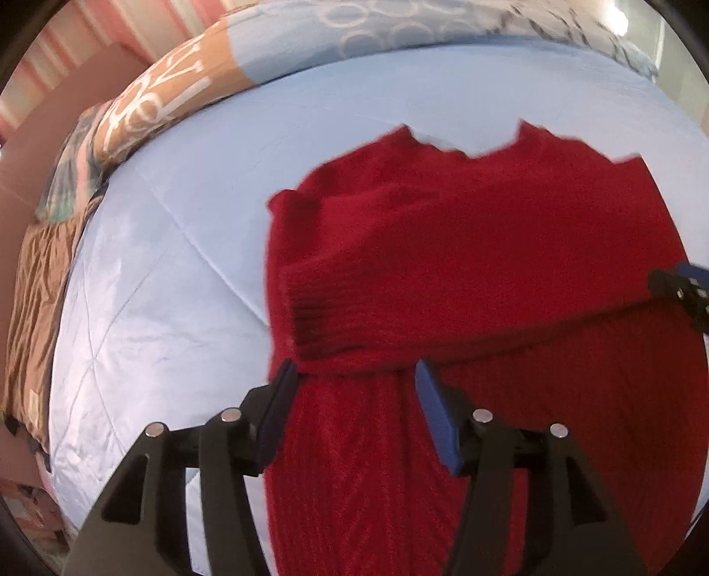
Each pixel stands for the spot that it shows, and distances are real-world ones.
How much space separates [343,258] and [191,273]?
0.18m

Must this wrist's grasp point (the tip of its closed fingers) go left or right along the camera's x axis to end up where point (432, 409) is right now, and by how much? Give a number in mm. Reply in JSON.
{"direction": "right", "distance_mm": 29}

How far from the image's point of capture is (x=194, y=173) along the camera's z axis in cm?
33.3

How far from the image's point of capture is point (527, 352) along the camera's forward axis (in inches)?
5.67

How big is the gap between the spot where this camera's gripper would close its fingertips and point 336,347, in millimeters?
29

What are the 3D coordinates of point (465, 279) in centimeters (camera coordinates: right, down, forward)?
(6.7, -0.7, 15.7)

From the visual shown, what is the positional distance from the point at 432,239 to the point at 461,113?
206 mm

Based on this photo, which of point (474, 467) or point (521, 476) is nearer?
point (474, 467)

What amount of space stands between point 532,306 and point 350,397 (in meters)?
0.12

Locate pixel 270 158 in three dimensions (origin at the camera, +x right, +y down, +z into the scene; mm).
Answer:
(-102, -160, 291)

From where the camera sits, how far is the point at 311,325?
0.520 ft

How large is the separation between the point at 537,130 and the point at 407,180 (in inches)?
6.23

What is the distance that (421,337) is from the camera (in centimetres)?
15.0

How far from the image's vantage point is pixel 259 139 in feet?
1.04

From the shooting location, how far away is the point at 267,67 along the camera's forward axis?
0.38 metres

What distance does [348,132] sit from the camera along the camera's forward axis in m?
0.28

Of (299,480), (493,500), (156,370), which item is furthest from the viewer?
(156,370)

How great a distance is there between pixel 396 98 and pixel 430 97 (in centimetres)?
4.4

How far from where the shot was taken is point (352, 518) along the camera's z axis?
0.412 feet

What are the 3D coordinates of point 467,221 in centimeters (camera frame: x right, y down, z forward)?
(7.5, -4.6, 16.7)

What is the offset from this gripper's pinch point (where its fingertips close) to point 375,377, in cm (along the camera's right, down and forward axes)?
(1.2, 1.7, 2.6)

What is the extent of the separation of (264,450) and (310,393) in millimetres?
96

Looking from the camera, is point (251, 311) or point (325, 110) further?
point (325, 110)

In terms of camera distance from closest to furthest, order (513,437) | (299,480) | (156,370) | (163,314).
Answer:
(513,437) < (299,480) < (156,370) < (163,314)

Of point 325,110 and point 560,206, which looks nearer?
point 560,206

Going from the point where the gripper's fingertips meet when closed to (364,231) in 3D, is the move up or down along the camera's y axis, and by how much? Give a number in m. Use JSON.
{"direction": "up", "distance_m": 0.075}

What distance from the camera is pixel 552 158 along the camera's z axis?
185mm
